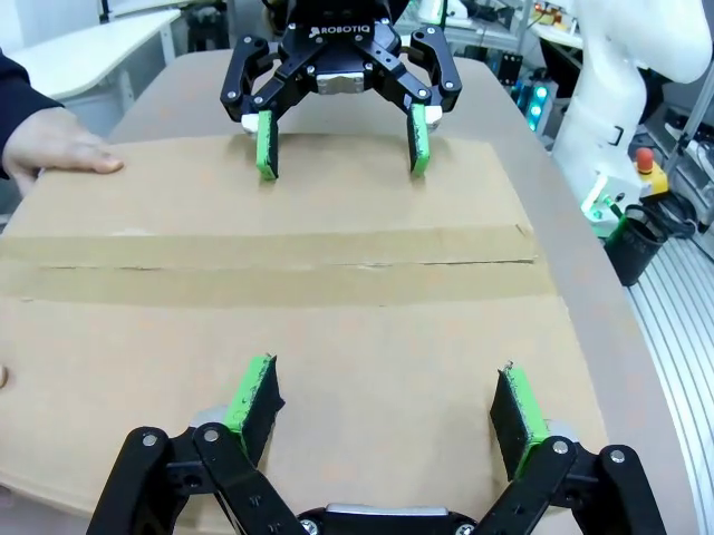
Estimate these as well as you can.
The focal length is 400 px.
Along the viewing direction, how far away is the spot at (133, 251) in millimetres? Reply in plain English.
=> Looks like 187 mm.
Along the viewing direction, how far away is the spot at (131, 382) in millimetres? Reply in plain English.
=> Looks like 146 mm.
Along the viewing direction, how far away is the spot at (34, 220) in millimetres? Reply in plain English.
=> Looks like 196 mm.
Along the viewing direction, how far away is the spot at (488, 177) in millimetres? Reply in plain English.
=> Looks like 237 mm.
Along the viewing direction, how far away is the spot at (71, 213) in millimetres? Reply in plain English.
=> Looks like 201 mm.
Along the viewing direction, how far away is the spot at (392, 503) in millimetres? Reply in plain English.
=> Looks like 123 mm.
